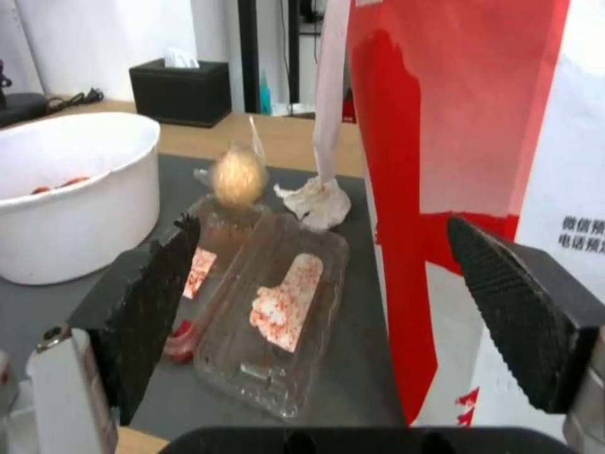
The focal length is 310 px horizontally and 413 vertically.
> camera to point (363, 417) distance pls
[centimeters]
25.5 centimeters.
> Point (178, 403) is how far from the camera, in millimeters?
261 millimeters.
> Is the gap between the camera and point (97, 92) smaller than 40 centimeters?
No.
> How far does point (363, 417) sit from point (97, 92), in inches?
38.7 inches.
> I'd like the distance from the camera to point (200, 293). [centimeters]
34.6 centimeters.
